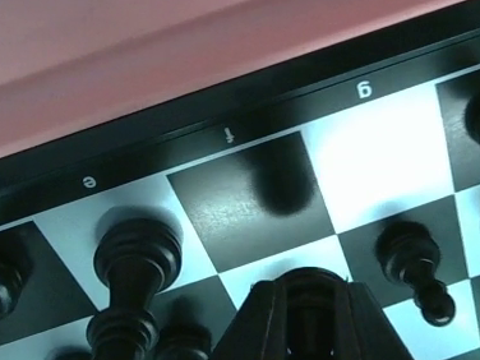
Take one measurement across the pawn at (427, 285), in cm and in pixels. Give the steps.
Real size: about 2.7 cm
Opposite edges: (389, 226), (450, 321)
Size in the image = sqrt((450 - 389)^2 + (321 - 226)^2) = 113 px
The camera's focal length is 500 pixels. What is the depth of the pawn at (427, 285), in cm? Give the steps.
Depth = focal length * real size / size in the image = 500 * 2.7 / 113 = 11.9 cm
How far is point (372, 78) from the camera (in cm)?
10.8
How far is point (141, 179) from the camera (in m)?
0.110
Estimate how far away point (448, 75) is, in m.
0.110
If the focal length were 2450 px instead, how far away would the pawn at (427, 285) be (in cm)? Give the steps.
Depth = focal length * real size / size in the image = 2450 * 2.7 / 113 = 58.5 cm
